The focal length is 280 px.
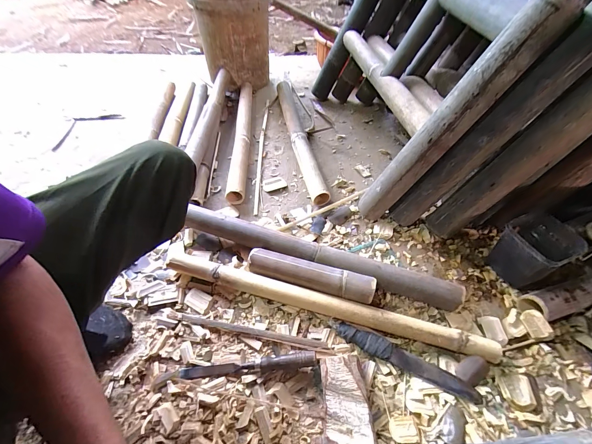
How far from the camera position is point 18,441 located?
0.443 meters

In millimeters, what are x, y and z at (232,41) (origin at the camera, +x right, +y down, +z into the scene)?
(-228, -648, 1016)

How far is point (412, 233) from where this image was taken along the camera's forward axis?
0.707 m

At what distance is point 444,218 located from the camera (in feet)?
2.169

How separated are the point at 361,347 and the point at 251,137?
2.255 ft

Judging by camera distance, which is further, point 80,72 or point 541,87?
point 80,72

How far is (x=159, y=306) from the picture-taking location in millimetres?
578

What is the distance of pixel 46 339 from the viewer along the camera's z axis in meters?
0.266

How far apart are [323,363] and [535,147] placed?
1.794ft

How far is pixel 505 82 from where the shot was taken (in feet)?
1.584

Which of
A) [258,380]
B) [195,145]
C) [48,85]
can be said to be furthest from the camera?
[48,85]

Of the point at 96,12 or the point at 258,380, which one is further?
the point at 96,12

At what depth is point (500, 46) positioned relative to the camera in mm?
464

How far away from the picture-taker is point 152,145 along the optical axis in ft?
1.392

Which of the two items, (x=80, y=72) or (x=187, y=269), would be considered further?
(x=80, y=72)

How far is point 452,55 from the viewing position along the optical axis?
72.7cm

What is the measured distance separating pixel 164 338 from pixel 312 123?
82.1 centimetres

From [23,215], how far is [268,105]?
933 mm

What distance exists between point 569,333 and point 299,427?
0.549 metres

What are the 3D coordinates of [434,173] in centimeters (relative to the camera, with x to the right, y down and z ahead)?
(30.5, -10.8, 62.5)

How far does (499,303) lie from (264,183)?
2.089 feet

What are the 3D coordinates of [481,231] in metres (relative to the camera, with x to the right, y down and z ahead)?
(0.464, 0.025, 0.707)

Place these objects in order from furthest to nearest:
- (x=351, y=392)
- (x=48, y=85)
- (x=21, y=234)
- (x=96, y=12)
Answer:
(x=96, y=12) > (x=48, y=85) > (x=351, y=392) > (x=21, y=234)
